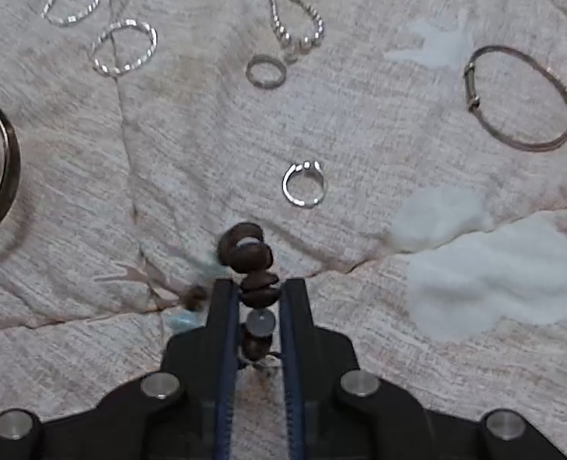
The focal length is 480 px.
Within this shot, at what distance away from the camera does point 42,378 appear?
0.168 m

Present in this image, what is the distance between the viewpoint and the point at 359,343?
0.169 m

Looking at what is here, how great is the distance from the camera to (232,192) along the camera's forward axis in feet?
0.662

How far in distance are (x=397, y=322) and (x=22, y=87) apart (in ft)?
0.774

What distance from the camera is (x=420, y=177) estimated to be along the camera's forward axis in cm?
20.1

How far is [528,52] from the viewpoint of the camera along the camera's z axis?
237mm

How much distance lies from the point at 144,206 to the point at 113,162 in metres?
0.031

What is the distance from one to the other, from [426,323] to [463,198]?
59mm

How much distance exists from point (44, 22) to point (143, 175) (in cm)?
15.0

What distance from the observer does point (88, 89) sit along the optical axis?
23.6cm

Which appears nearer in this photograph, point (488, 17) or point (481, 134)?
point (481, 134)

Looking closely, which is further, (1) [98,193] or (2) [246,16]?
(2) [246,16]

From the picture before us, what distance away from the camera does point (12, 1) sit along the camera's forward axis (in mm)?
269

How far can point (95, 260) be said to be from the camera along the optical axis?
0.193 meters

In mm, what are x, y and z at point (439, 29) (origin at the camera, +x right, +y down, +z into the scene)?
(91, -111, 243)

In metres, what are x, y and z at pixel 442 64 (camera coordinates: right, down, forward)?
(0.086, -0.085, 0.232)

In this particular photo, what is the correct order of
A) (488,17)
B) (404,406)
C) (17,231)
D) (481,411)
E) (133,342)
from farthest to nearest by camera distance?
1. (488,17)
2. (17,231)
3. (133,342)
4. (481,411)
5. (404,406)

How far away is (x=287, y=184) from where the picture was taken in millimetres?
203

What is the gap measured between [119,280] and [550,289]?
178 millimetres

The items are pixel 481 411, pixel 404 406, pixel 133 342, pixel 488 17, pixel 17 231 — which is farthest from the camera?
pixel 488 17

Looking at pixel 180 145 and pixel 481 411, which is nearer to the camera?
pixel 481 411

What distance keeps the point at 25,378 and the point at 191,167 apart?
4.63 inches

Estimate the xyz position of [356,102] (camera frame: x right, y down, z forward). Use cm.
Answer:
(3.6, -6.1, 22.2)
